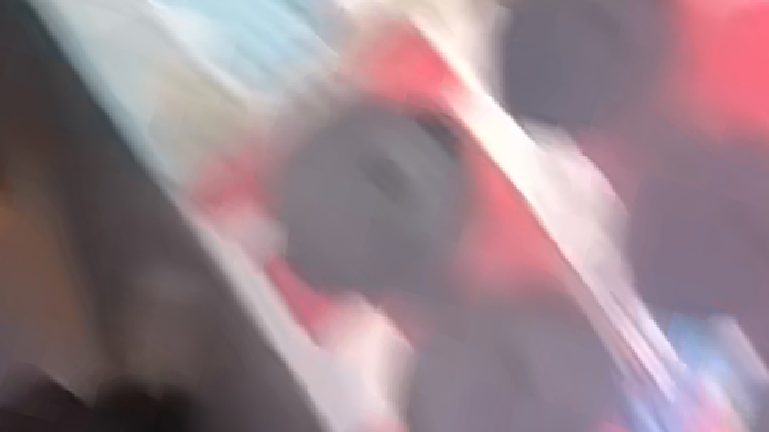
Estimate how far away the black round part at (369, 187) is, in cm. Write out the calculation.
Edge pixels: (267, 198), (473, 198)
Real span: about 13.9 cm
Apparent span = 473 - 267 = 206 px
Focal length: about 1150 px
Distance = focal length * real span / apparent span = 1150 * 13.9 / 206 = 77.6 cm
